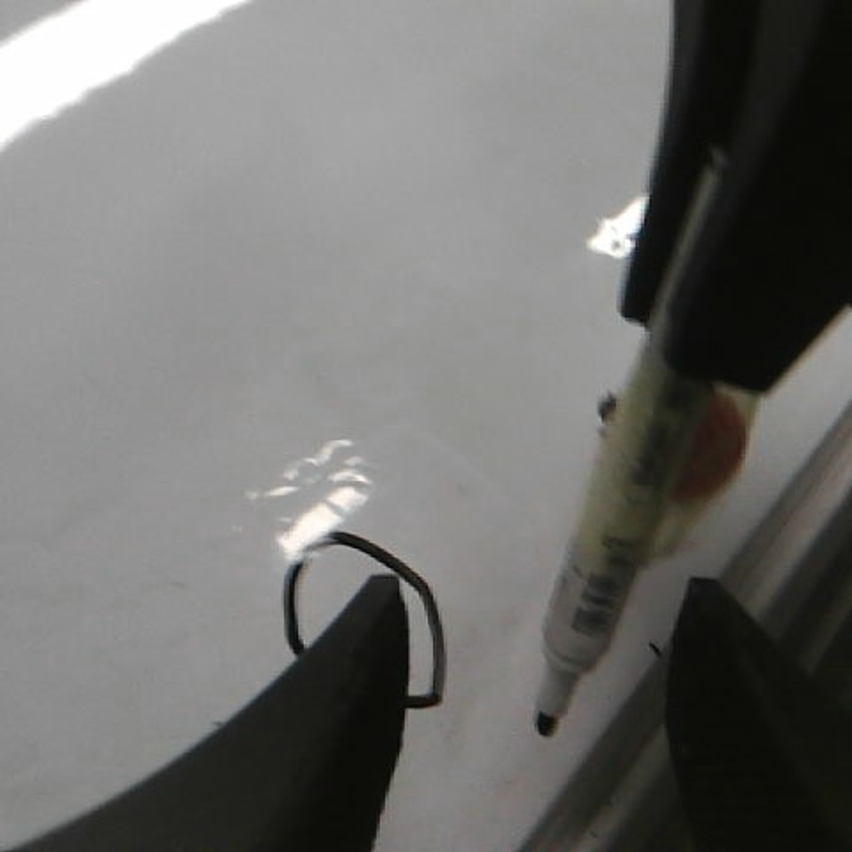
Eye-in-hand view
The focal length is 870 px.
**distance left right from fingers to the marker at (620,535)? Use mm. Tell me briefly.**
About 16 millimetres right, I think.

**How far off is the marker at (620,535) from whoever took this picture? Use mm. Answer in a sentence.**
It's 169 millimetres away.

